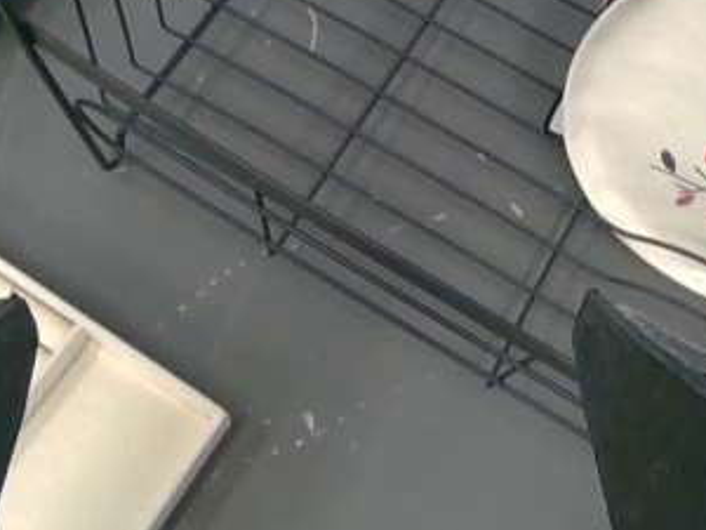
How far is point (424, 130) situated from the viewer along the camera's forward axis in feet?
1.605

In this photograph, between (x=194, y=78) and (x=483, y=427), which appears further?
(x=194, y=78)

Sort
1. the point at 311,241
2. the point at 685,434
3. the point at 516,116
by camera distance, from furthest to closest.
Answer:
the point at 516,116
the point at 311,241
the point at 685,434

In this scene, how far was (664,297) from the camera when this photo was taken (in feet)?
1.454

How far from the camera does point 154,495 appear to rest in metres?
0.421

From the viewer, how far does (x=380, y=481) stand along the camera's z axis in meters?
0.435

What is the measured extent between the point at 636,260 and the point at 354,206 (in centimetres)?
14.6

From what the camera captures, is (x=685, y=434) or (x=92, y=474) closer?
(x=685, y=434)

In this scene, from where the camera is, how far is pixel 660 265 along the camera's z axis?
46.9 centimetres

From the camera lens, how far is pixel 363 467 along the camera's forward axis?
0.437m

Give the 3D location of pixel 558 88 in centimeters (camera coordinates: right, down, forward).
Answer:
(11.2, -9.6, 49.9)

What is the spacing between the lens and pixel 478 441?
1.456 ft

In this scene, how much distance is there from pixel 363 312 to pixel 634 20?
18.5cm

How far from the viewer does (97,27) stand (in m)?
0.498

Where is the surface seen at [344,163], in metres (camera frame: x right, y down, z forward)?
(-0.004, -0.053, 0.482)

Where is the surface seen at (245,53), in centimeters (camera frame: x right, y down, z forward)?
(-5.9, -11.6, 49.8)

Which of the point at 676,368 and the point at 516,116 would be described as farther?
the point at 516,116

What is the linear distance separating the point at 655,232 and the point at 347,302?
157 millimetres

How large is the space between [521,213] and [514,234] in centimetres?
1.2

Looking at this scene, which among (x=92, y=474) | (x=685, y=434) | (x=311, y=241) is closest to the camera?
(x=685, y=434)

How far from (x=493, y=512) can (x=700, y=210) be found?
0.568 feet

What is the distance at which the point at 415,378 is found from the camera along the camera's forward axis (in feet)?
1.481

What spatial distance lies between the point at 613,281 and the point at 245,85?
0.706ft
